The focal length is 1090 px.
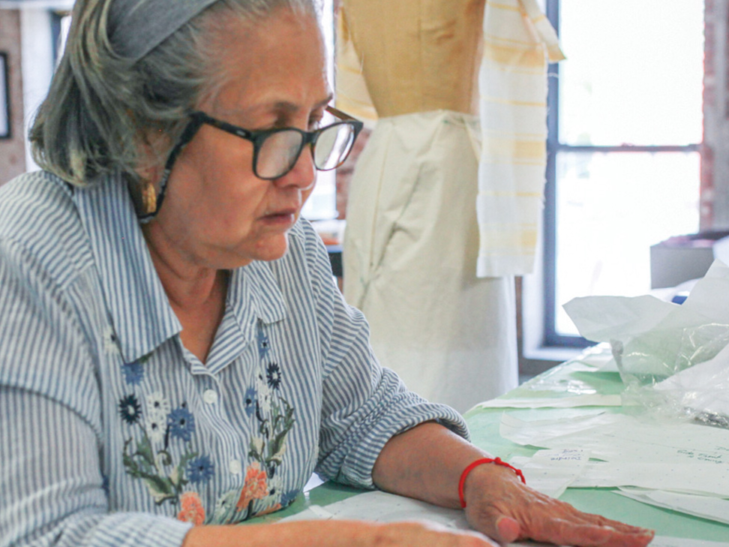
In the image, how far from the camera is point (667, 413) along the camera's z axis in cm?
165

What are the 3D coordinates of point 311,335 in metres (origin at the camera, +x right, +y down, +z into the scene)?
(-0.06, 0.08, 1.32)

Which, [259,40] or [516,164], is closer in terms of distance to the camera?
[259,40]

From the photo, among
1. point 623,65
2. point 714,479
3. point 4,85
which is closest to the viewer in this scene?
point 714,479

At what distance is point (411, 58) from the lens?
2.67 meters

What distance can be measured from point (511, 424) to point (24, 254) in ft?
2.80

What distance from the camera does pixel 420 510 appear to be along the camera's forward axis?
1251mm

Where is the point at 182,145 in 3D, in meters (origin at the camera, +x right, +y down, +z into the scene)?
(-0.18, -0.13, 1.10)

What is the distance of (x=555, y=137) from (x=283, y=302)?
5.32 metres

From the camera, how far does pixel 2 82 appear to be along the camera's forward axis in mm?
7550

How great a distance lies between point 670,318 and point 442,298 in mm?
983

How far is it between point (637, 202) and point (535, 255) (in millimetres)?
3812

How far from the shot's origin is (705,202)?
18.9ft

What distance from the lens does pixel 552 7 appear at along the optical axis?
6304 millimetres

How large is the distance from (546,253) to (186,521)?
18.2ft

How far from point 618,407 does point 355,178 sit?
1.25 m

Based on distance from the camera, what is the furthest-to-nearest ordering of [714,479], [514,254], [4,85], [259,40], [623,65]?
[4,85] → [623,65] → [514,254] → [714,479] → [259,40]

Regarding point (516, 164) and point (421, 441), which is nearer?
point (421, 441)

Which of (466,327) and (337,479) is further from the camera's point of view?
(466,327)

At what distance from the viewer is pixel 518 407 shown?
1745 mm

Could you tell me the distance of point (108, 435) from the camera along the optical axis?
1042mm

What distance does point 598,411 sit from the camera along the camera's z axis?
1716 mm

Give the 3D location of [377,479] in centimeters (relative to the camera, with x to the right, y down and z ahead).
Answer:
(2, 25, 133)
